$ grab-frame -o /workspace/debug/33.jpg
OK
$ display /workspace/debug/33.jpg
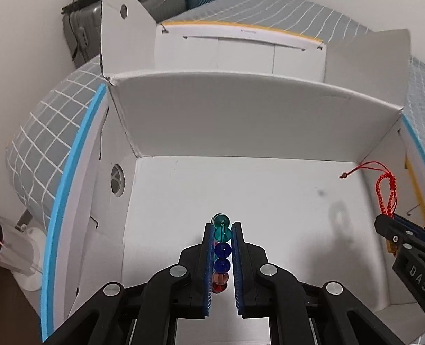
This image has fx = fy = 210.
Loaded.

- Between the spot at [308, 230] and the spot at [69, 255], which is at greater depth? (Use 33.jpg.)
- The spot at [308, 230] lies farther out.
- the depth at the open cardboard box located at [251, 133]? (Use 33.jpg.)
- Depth: 0.231 meters.
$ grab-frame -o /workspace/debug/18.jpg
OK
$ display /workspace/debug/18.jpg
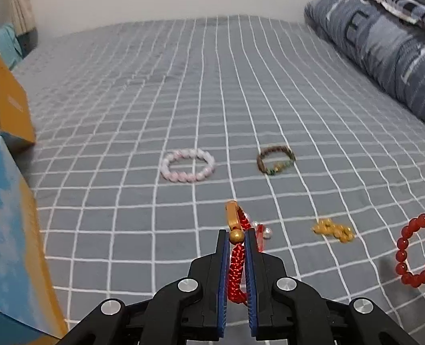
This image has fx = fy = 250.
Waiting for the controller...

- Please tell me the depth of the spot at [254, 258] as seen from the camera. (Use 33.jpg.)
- Estimated at 0.081 meters.
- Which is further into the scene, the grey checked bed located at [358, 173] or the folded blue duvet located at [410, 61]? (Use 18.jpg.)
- The farther one is the folded blue duvet.
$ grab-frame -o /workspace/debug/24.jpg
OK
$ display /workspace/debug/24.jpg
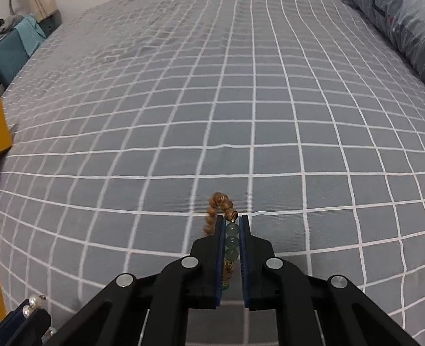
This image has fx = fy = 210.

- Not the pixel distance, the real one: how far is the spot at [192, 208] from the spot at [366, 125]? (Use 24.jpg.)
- It comes to 0.232 meters.
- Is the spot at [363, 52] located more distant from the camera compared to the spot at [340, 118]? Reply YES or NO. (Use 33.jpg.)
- YES.
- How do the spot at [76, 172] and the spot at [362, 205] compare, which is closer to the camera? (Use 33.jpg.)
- The closer one is the spot at [76, 172].
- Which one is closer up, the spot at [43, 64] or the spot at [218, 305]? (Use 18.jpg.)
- The spot at [218, 305] is closer to the camera.
